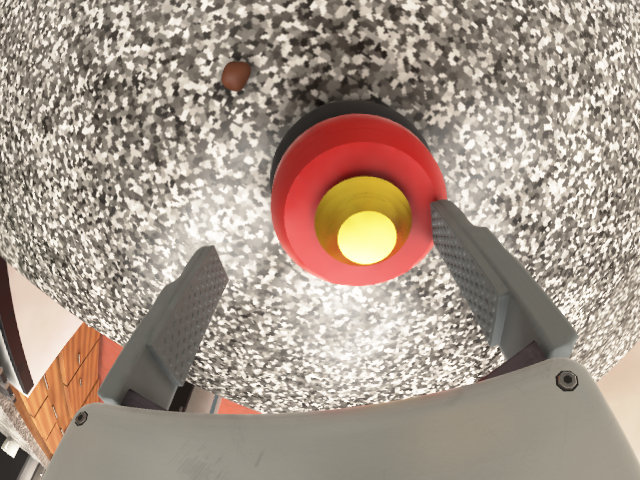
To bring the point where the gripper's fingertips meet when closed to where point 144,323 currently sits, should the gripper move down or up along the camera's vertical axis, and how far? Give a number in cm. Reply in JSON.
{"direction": "down", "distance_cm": 2.8}

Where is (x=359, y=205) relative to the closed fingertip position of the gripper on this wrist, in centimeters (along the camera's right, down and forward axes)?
(1.4, -1.6, -2.4)

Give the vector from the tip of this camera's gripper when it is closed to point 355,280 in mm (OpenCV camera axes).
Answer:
(17, 19, 10)

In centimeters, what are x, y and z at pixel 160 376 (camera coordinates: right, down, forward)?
(-5.5, 4.7, 9.0)

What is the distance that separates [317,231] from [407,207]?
0.041 m

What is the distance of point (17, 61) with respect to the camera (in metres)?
0.142

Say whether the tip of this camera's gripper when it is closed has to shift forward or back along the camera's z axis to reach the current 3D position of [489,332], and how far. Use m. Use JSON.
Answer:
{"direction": "back", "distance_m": 0.063}

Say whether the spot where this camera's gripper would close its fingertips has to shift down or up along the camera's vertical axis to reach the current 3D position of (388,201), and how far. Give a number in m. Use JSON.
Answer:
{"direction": "up", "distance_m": 0.018}

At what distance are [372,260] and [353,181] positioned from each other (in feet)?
0.111

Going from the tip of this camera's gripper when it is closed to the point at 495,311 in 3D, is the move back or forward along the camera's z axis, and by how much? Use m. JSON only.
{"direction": "back", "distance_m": 0.069}

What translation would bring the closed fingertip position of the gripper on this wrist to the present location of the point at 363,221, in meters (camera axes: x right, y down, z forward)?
(0.016, -0.009, -0.025)

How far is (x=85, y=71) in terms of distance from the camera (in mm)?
156

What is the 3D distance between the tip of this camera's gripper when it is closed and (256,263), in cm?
9.3

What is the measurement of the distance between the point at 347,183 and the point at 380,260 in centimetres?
4.0

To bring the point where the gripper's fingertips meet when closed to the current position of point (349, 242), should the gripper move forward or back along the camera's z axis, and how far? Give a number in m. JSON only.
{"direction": "back", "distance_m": 0.021}

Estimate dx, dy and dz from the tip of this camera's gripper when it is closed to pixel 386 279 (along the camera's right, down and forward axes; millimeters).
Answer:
(33, 18, 9)

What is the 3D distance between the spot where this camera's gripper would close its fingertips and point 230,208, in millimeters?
89

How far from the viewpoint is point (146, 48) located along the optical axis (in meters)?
0.153

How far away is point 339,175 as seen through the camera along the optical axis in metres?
0.131

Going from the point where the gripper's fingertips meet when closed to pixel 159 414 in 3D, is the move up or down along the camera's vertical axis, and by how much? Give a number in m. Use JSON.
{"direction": "down", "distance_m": 0.032}
